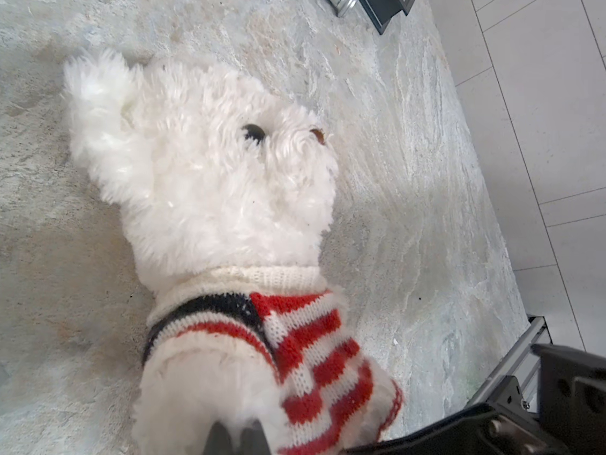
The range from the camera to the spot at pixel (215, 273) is 146 millimetres.
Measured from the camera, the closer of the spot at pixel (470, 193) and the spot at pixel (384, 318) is the spot at pixel (384, 318).
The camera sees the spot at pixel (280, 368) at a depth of 134 millimetres.
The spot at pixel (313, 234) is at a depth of 172 millimetres.
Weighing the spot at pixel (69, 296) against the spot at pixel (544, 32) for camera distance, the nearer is the spot at pixel (69, 296).
